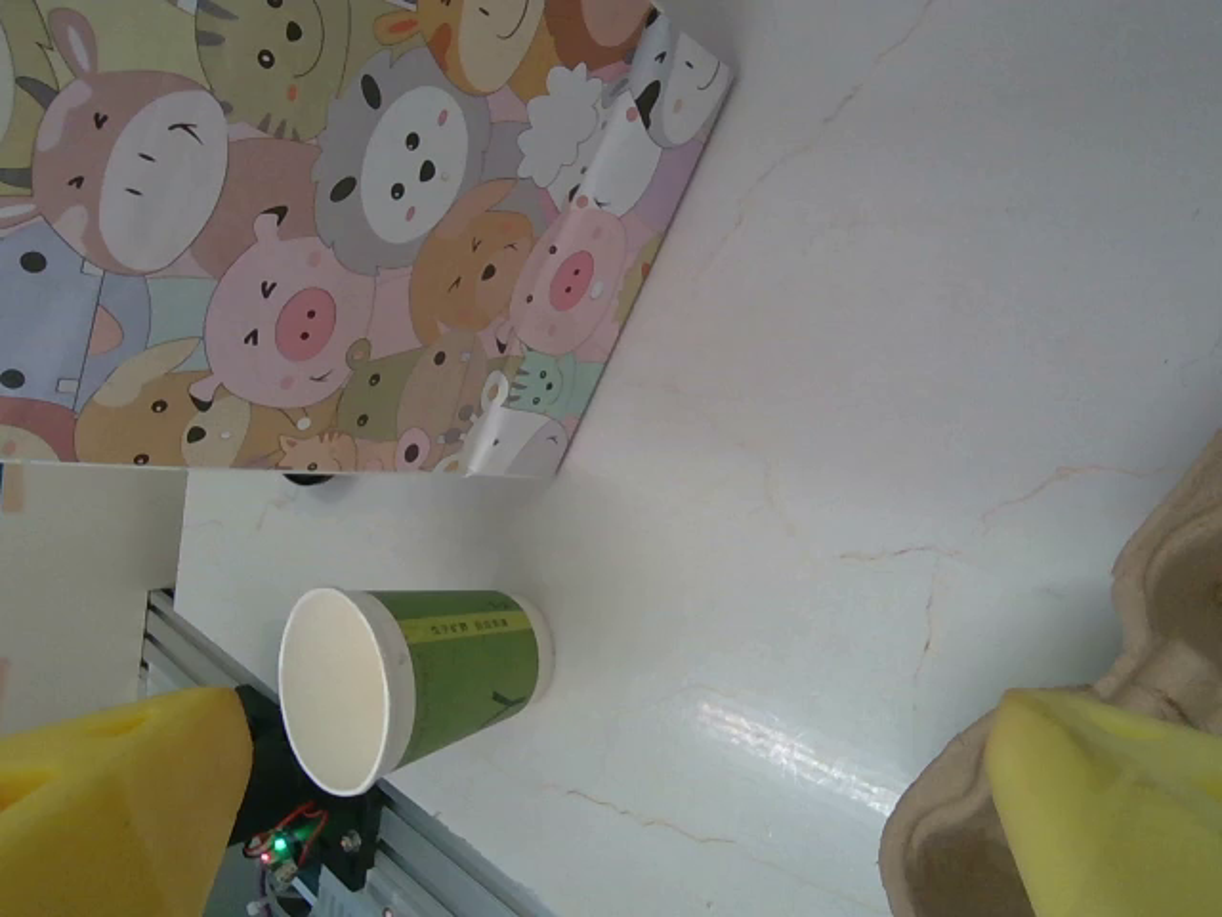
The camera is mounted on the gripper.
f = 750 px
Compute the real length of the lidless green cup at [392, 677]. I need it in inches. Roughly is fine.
About 5 inches
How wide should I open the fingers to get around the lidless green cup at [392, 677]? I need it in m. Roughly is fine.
About 0.07 meters
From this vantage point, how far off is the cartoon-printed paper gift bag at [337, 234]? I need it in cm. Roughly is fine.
About 24 centimeters
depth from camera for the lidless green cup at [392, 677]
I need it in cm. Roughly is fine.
About 30 centimeters
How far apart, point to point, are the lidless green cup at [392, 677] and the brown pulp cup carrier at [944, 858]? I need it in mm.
About 206 millimeters
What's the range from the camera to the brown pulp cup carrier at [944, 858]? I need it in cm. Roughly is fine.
About 23 centimeters
